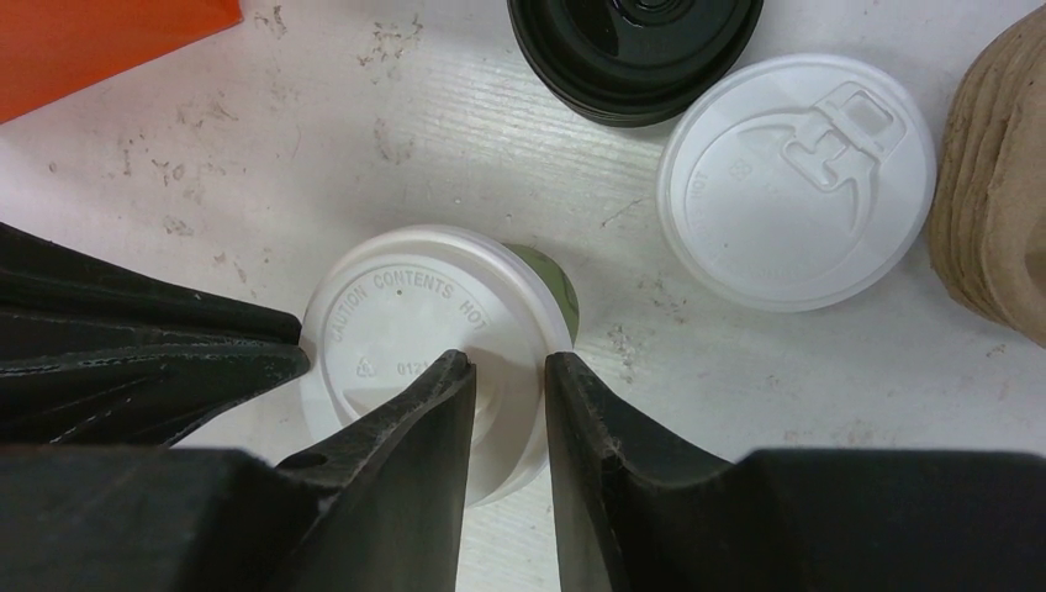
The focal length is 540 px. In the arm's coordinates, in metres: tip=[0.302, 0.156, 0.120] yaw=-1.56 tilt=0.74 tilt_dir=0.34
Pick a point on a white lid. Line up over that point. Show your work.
White lid: pixel (797, 178)
Going straight down, the gripper lands at: (508, 360)
Offset right in the image ≈ 0.082 m
Offset up in the image ≈ 0.051 m
Image right, in the arm's axes = (cos(yaw), sin(yaw)) = (cos(-1.56), sin(-1.56)) = (0.011, -1.000)
Image up, in the arm's axes = (-sin(yaw), cos(yaw)) = (1.000, 0.011)
Move = offset right · image right + offset up · image up = 0.082 · (0.011, -1.000) + 0.051 · (1.000, 0.011) = (0.052, -0.081) m
Goal = tip + move = (0.302, 0.156) + (0.052, -0.081) = (0.354, 0.075) m
Length of the move = √(0.052² + (-0.081)²) = 0.096 m
Already lined up (within 0.02 m)? 0.096 ≥ 0.02, so no
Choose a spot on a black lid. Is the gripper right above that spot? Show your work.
Black lid: pixel (625, 56)
Going straight down, the gripper lands at: (508, 360)
Offset right in the image ≈ 0.025 m
Offset up in the image ≈ 0.091 m
Image right, in the arm's axes = (cos(yaw), sin(yaw)) = (cos(-1.56), sin(-1.56)) = (0.011, -1.000)
Image up, in the arm's axes = (-sin(yaw), cos(yaw)) = (1.000, 0.011)
Move = offset right · image right + offset up · image up = 0.025 · (0.011, -1.000) + 0.091 · (1.000, 0.011) = (0.091, -0.024) m
Goal = tip + move = (0.302, 0.156) + (0.091, -0.024) = (0.393, 0.132) m
Length of the move = √(0.091² + (-0.024)²) = 0.094 m
Lined up (within 0.02 m)? 0.094 ≥ 0.02, so no
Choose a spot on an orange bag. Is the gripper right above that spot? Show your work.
Orange bag: pixel (74, 42)
Going straight down, the gripper lands at: (508, 360)
Offset right in the image ≈ -0.253 m
Offset up in the image ≈ 0.124 m
Image right, in the arm's axes = (cos(yaw), sin(yaw)) = (cos(-1.56), sin(-1.56)) = (0.011, -1.000)
Image up, in the arm's axes = (-sin(yaw), cos(yaw)) = (1.000, 0.011)
Move = offset right · image right + offset up · image up = -0.253 · (0.011, -1.000) + 0.124 · (1.000, 0.011) = (0.121, 0.254) m
Goal = tip + move = (0.302, 0.156) + (0.121, 0.254) = (0.423, 0.410) m
Length of the move = √(0.121² + 0.254²) = 0.281 m
Lined up (within 0.02 m)? 0.281 ≥ 0.02, so no
